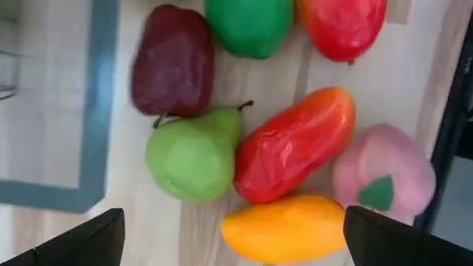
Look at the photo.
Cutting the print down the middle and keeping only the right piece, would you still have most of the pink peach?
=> Yes
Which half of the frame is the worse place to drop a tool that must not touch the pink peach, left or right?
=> Right
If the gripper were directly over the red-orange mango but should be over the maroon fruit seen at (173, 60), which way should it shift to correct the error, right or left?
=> Left
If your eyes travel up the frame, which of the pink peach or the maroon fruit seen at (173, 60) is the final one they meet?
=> The maroon fruit
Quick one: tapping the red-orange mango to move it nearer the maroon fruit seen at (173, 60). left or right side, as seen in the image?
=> Right
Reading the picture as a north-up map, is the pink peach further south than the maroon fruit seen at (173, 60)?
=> Yes
